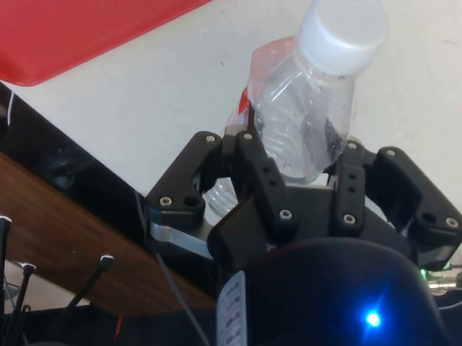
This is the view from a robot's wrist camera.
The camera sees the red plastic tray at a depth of 20.9 inches.
